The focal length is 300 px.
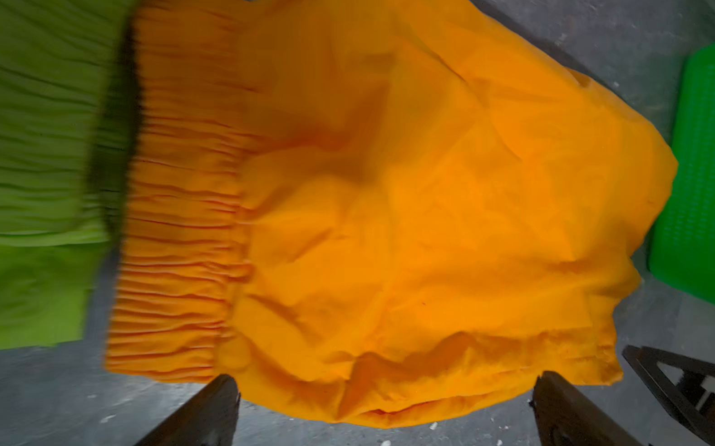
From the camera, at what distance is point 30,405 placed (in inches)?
6.32

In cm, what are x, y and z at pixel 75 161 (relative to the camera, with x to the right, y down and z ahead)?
(-10.0, -2.1, 12.0)

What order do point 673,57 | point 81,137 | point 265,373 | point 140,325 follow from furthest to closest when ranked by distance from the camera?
point 673,57
point 265,373
point 140,325
point 81,137

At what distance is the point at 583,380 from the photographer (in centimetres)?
32.4

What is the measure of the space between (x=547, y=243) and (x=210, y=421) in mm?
293

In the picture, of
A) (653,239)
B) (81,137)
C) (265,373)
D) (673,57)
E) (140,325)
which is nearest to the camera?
(81,137)

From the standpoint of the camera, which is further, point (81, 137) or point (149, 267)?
point (149, 267)

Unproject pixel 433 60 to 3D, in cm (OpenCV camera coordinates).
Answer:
(4.6, -9.1, 17.9)

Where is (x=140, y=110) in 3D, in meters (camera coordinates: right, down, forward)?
(-0.102, -0.050, 0.156)

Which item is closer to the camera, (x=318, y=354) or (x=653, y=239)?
(x=318, y=354)

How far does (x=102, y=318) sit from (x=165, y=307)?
0.046 m

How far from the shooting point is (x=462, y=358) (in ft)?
0.783

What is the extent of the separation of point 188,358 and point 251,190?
79 millimetres

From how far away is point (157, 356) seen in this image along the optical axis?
0.146 metres

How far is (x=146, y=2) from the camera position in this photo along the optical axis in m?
0.139

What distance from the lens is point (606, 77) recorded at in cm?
31.0

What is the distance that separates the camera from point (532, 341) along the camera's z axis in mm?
293

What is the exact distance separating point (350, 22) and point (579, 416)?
0.179 metres

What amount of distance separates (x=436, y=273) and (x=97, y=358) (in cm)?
20.3

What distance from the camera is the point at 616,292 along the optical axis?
1.098 ft

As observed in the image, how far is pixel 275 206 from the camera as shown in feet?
0.509

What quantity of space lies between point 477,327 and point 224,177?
22.9cm

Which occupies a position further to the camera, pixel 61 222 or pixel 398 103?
pixel 398 103
